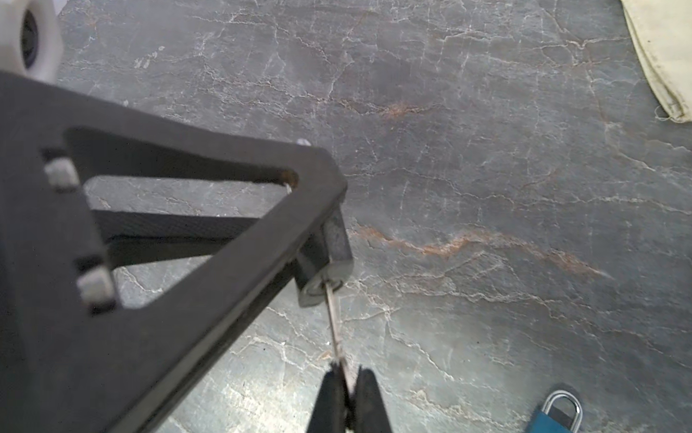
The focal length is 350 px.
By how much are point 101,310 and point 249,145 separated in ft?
0.164

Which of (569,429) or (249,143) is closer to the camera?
(249,143)

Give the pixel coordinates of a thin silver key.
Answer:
(334, 323)

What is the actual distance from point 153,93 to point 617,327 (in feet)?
1.391

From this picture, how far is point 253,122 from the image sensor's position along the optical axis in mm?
313

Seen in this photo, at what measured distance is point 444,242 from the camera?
260mm

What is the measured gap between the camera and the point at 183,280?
0.064 metres

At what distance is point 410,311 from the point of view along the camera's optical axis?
0.254 metres

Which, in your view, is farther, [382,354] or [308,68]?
[308,68]

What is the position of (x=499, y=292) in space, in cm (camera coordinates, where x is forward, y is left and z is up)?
(24.6, -10.6, -4.8)

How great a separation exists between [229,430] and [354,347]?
4.15 inches

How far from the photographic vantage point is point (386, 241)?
0.268 metres

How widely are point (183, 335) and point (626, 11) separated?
1.190 ft

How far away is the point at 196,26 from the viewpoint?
35.3cm

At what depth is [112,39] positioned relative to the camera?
371 millimetres

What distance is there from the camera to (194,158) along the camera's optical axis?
0.083m

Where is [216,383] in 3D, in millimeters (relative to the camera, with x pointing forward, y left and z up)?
(270, 97, -115)
